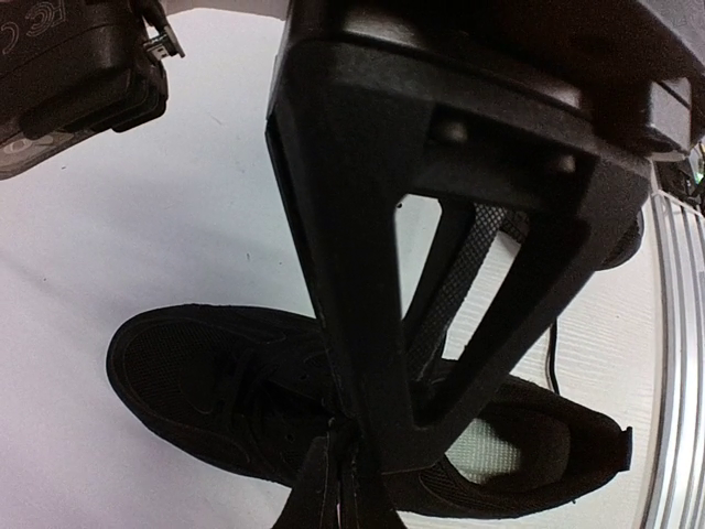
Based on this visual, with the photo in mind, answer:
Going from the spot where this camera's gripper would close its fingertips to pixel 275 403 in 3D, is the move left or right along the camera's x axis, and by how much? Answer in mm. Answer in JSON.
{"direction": "left", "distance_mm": 29}

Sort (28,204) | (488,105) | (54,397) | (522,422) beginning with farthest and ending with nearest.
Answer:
(28,204)
(54,397)
(522,422)
(488,105)

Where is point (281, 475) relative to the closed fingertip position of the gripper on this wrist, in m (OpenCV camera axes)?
(-0.028, 0.047, 0.056)

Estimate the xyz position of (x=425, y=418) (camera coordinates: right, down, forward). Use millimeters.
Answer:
(19, 36, 78)

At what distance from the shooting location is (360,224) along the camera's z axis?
4.7 cm

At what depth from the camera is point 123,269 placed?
25.5 centimetres

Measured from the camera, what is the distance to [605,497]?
198mm

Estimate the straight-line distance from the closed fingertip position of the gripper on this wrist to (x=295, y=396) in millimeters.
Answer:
59

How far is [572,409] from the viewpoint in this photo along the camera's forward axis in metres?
0.138

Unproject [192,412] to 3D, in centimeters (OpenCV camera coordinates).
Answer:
(-7.1, 7.3, 15.7)

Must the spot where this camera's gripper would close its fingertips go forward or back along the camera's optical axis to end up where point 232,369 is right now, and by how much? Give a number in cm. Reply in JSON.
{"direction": "forward", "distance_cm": 7.0}

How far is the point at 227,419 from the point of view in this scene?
151mm

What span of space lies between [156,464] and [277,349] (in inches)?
5.18

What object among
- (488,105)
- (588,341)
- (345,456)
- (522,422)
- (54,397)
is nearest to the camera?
(488,105)

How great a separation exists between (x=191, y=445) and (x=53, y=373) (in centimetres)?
15.1

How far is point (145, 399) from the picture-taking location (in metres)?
0.162

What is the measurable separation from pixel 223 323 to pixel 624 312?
0.322 m

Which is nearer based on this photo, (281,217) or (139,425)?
(139,425)

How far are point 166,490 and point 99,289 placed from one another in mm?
156

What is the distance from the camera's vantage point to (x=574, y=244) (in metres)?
0.054

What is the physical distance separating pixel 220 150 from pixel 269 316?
178 mm

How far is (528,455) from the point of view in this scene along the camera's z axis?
0.167 m

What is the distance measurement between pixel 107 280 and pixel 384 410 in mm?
262

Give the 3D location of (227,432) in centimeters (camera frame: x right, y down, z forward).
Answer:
(-5.2, 7.9, 15.2)

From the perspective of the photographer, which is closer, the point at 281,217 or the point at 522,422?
the point at 522,422

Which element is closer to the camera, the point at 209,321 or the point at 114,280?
the point at 209,321

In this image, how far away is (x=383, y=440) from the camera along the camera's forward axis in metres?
0.076
